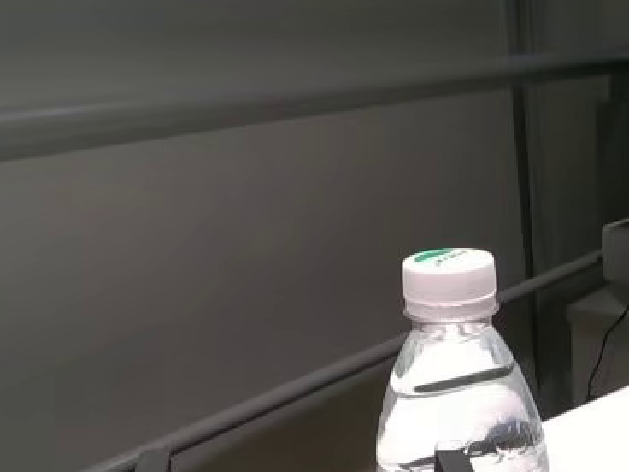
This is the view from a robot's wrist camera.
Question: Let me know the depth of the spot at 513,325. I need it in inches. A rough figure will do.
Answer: 56 inches

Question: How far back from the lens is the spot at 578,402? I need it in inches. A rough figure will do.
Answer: 43 inches

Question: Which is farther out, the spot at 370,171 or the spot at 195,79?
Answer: the spot at 370,171

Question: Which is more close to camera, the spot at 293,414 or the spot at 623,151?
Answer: the spot at 293,414

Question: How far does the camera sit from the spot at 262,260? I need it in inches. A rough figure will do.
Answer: 38 inches

